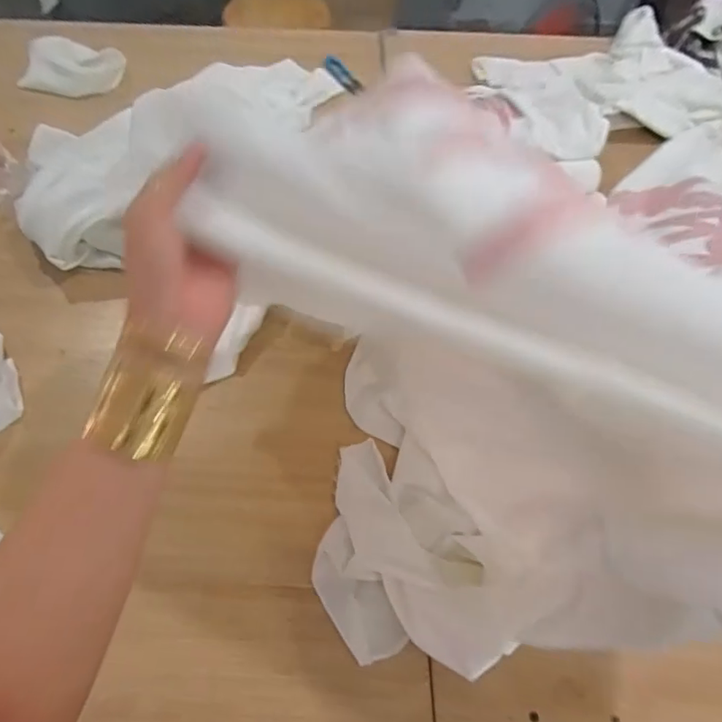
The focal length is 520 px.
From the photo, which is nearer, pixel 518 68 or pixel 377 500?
pixel 377 500

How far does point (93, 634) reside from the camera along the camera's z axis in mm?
248

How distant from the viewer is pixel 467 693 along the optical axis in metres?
0.426

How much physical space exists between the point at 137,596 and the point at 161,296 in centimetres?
28.0

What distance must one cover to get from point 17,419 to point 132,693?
1.040ft

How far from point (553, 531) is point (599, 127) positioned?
651mm

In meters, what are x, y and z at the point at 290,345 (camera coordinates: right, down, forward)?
(-0.085, -0.016, 0.622)

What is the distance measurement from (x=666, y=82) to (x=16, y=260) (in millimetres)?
1031

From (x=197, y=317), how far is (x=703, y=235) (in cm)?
68.2

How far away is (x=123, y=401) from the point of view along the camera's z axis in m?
0.274

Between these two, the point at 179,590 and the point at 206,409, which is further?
the point at 206,409

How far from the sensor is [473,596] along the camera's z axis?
41.2 centimetres

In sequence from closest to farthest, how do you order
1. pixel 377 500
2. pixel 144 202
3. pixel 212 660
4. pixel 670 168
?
pixel 144 202, pixel 212 660, pixel 377 500, pixel 670 168

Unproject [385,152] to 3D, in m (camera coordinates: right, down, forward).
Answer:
(0.012, -0.110, 0.295)

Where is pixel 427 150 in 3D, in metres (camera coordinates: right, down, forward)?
(0.034, -0.110, 0.296)

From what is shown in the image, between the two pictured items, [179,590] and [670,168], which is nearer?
[179,590]

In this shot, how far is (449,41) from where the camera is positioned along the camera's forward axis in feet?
3.393

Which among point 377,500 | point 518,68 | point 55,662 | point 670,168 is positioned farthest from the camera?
point 518,68

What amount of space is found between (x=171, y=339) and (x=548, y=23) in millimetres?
1921

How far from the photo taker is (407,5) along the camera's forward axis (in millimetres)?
2507

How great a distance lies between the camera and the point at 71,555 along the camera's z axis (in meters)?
0.246

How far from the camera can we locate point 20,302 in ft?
2.009

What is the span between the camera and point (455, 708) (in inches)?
16.50
